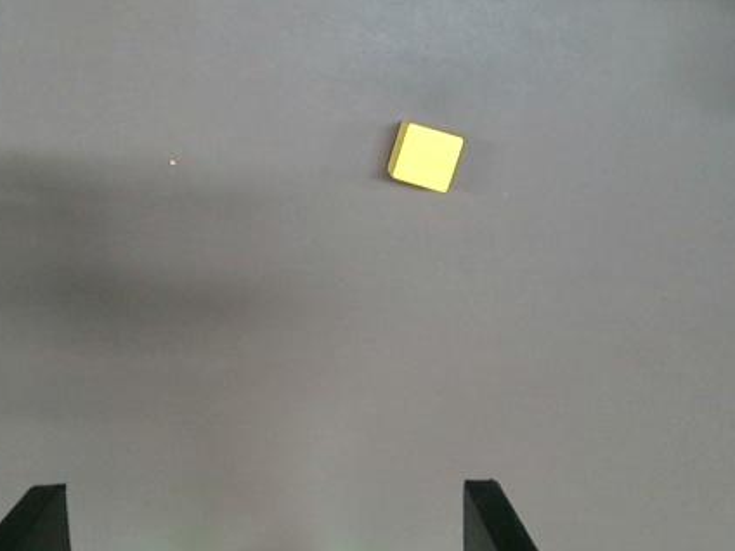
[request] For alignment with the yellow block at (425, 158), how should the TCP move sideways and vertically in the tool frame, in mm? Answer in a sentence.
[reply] 113 millimetres right and 90 millimetres up should do it.
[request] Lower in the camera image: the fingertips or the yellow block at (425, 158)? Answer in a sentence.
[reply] The fingertips are lower in the camera image.
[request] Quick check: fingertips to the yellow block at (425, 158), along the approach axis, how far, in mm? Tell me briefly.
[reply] Estimated 426 millimetres.
